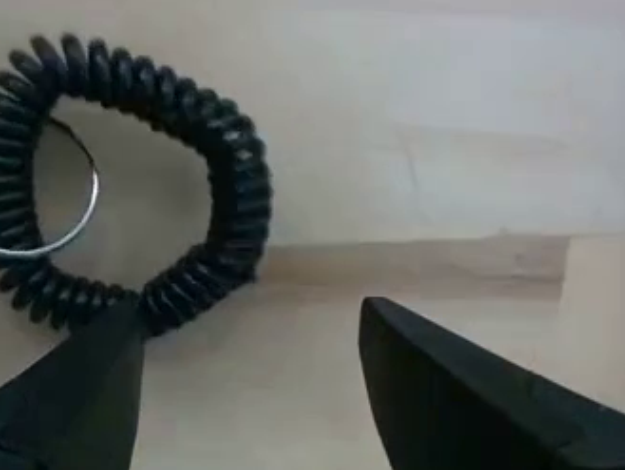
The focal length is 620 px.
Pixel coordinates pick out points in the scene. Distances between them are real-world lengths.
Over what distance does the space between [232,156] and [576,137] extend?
0.076 m

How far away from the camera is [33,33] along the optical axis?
95mm

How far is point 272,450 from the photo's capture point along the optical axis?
0.430ft

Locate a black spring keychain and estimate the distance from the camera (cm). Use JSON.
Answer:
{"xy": [122, 183], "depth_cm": 10.6}

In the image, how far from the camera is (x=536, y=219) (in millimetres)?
141

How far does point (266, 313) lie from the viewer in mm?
123

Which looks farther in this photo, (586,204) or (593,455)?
(586,204)

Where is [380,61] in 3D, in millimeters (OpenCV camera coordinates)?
(12, -32, 119)

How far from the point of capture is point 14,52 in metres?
0.092

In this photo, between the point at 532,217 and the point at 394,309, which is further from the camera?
the point at 532,217

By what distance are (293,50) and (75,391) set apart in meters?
0.072

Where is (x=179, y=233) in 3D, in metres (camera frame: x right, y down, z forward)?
(-0.025, 0.000, 0.112)

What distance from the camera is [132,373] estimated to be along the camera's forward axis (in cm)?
8.9

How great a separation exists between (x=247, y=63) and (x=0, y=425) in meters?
0.075

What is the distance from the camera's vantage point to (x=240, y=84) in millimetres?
110

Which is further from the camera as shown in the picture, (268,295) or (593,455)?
(268,295)

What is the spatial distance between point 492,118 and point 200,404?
3.22 inches

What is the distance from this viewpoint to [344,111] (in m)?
0.119
